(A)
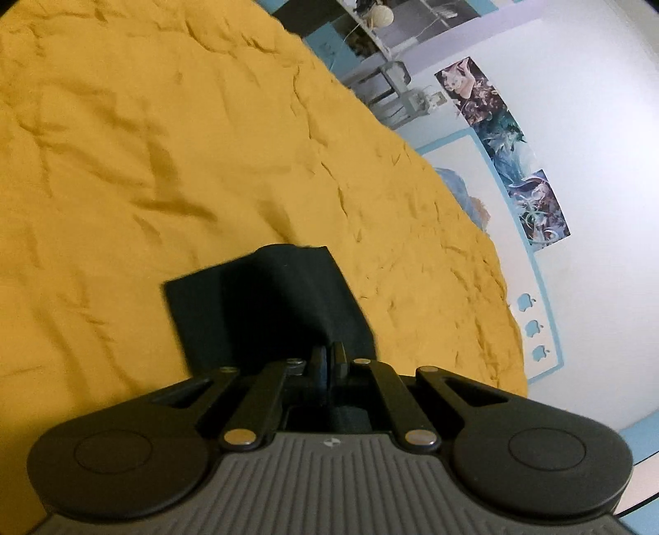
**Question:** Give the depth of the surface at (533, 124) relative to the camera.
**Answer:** 144.5 cm.

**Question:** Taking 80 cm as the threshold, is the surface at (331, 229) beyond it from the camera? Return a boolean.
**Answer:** False

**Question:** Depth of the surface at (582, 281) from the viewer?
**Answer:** 144.4 cm.

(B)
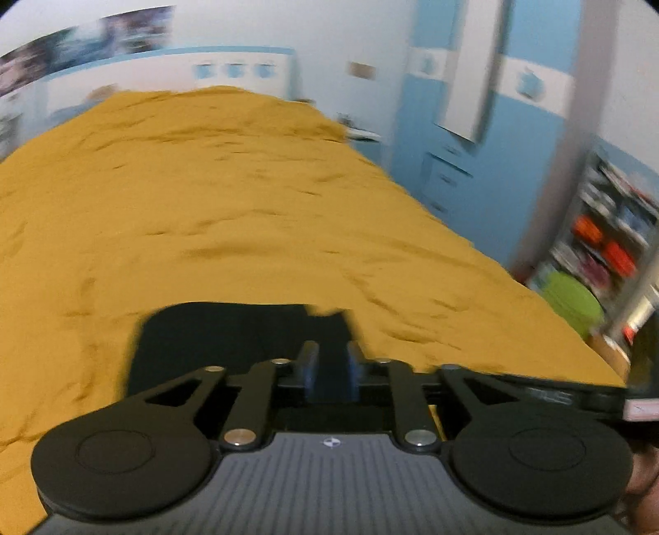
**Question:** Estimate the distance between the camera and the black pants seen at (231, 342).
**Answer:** 25.3 cm.

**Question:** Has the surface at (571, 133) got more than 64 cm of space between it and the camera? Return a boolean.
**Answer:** True

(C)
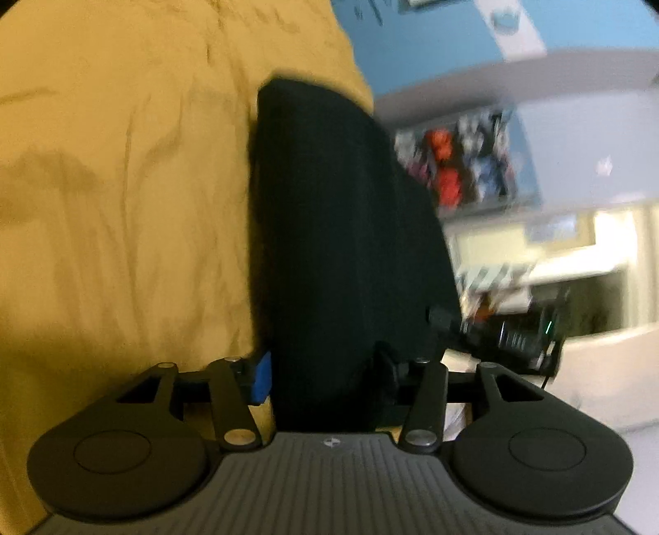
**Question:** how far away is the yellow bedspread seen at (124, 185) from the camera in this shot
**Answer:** 9.1 cm.

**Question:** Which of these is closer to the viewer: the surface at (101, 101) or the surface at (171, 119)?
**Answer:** The surface at (101, 101).

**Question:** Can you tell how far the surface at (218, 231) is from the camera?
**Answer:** 12.9 cm.

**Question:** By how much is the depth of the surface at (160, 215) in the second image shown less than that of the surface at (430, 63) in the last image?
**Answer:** 61.0 cm.

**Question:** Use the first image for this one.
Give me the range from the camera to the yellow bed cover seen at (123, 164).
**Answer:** 14.6 cm.

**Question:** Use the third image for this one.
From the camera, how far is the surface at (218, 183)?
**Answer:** 13.4 cm.

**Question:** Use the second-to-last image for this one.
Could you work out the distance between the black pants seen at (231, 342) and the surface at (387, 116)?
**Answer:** 219.5 cm.

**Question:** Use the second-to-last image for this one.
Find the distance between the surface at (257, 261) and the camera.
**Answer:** 41.1 cm.

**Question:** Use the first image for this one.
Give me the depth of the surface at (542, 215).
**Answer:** 152.4 cm.

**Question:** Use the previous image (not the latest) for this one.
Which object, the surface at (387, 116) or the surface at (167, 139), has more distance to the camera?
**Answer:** The surface at (387, 116).

